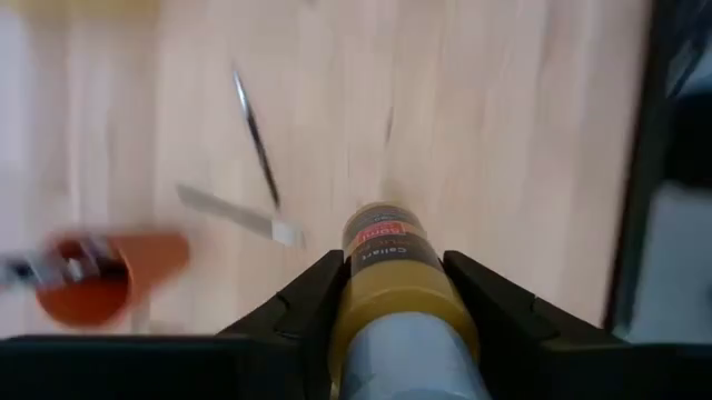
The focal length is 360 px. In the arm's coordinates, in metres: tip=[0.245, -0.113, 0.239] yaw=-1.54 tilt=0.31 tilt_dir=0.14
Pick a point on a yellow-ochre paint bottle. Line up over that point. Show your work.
Yellow-ochre paint bottle: pixel (398, 282)
Going straight down, the gripper lands at: (392, 266)
Offset right in the image ≈ 0.000 m
Offset up in the image ≈ 0.005 m (measured in the arm's xy plane; from this camera angle, the point appears below the landing spot)
Image right, in the arm's axes = (cos(yaw), sin(yaw)) = (cos(-1.54), sin(-1.54)) = (0.031, -1.000)
Image up, in the arm's axes = (-sin(yaw), cos(yaw)) = (1.000, 0.031)
Move = offset right * image right + offset up * image up = 0.000 * (0.031, -1.000) + 0.005 * (1.000, 0.031) = (0.005, 0.000) m
New position = tip + move = (0.245, -0.113) + (0.005, 0.000) = (0.250, -0.113) m
Length of the move = sqrt(0.005^2 + 0.000^2) = 0.005 m
Lined up before moving (within 0.02 m)? 0.005 < 0.02, so yes
